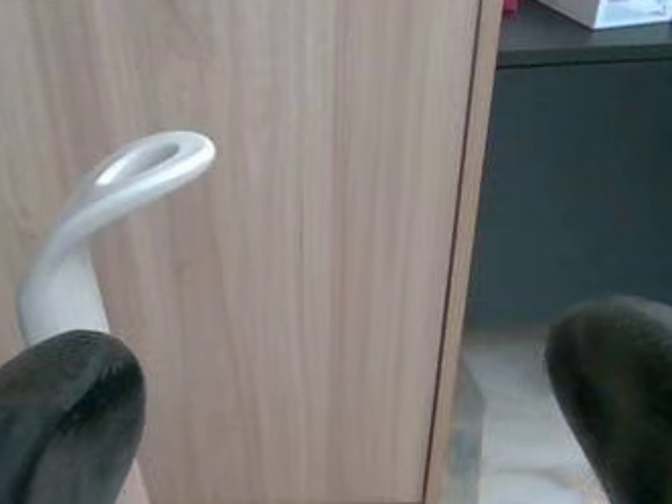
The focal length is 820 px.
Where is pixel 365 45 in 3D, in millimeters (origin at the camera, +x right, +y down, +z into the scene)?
(21, -159, 660)

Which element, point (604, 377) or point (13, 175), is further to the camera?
point (13, 175)

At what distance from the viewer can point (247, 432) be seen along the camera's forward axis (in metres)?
0.87

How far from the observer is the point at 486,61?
2.226 feet

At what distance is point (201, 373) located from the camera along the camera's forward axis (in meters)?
0.82

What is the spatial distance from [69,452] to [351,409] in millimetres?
810

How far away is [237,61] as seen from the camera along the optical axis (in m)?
0.65

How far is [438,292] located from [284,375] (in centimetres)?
17.5

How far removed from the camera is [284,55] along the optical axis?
2.153ft

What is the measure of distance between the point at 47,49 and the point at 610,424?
61.8 centimetres

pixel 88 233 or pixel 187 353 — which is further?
pixel 187 353

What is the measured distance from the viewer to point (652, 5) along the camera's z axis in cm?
91.8

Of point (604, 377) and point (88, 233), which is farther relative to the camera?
point (88, 233)

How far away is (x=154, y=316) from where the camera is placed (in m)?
0.78

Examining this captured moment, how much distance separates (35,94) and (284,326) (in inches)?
12.48

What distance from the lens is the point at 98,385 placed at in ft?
0.27

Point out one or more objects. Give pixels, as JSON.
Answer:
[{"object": "handle", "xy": [57, 288]}]

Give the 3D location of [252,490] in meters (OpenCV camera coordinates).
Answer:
(-0.096, 0.274, 0.919)
